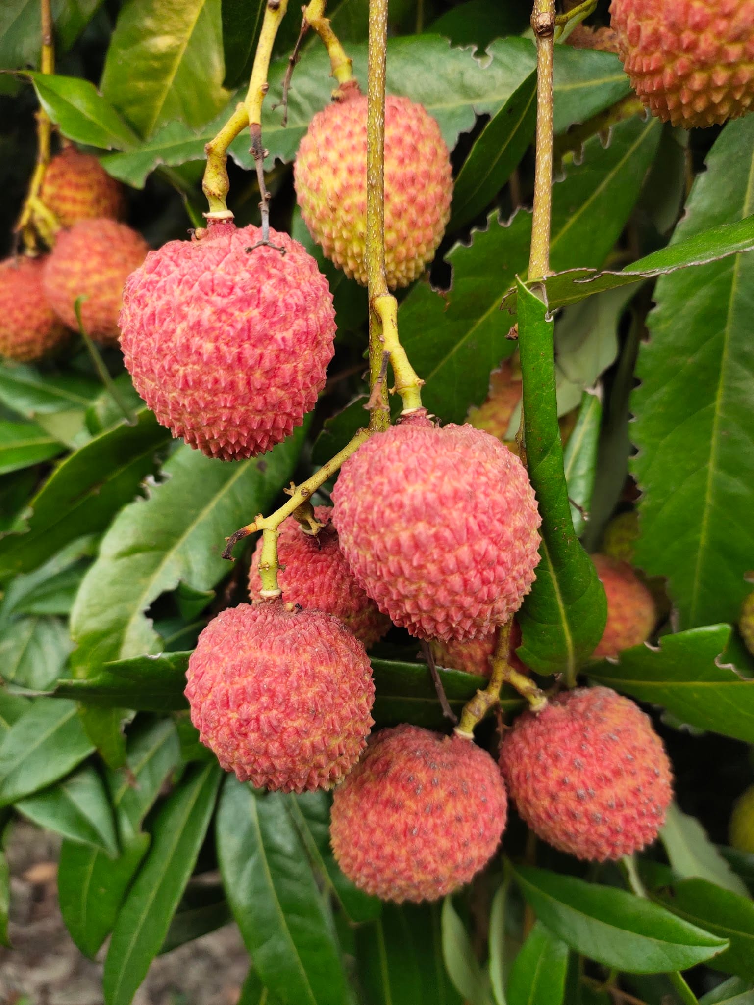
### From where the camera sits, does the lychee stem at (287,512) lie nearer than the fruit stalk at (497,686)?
yes

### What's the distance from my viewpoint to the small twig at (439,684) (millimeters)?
186 millimeters

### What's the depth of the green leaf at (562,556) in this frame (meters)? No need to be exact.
0.17 meters

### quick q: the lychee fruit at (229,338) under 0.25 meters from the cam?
yes

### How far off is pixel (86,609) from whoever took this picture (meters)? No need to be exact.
0.21 meters

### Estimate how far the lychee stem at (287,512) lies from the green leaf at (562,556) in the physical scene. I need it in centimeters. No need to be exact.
4 centimeters

